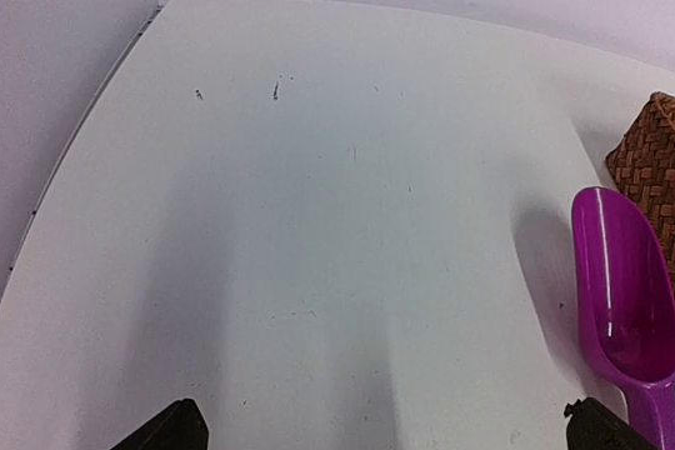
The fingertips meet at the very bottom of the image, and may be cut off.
Q1. How far are the pincers' tips from the scoop near x=631, y=308?
A1. The distance from the fingertips to the scoop near x=631, y=308 is 0.20 m.

